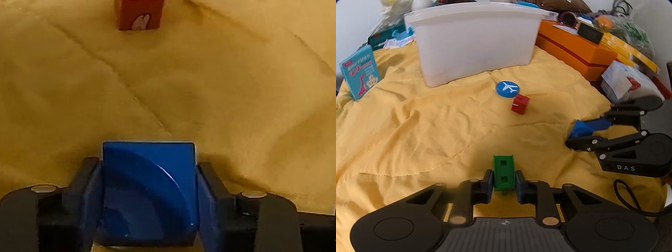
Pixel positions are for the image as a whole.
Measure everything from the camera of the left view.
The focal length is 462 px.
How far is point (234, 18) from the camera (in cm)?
21.2
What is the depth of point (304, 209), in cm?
15.2
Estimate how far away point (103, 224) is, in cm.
12.5
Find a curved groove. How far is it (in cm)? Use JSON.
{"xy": [147, 189], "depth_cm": 12.6}
